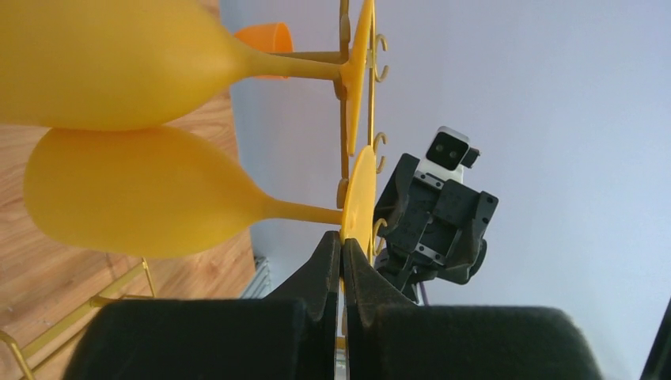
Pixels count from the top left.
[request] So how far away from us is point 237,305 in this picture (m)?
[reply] roughly 0.033 metres
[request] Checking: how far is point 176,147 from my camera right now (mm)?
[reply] roughly 163 millimetres
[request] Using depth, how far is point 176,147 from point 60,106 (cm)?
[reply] roughly 4.5 centimetres
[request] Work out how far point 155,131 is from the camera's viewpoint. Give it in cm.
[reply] roughly 17.0 centimetres
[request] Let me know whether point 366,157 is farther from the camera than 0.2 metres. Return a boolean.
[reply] false
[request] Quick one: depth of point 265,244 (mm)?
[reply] roughly 900 millimetres
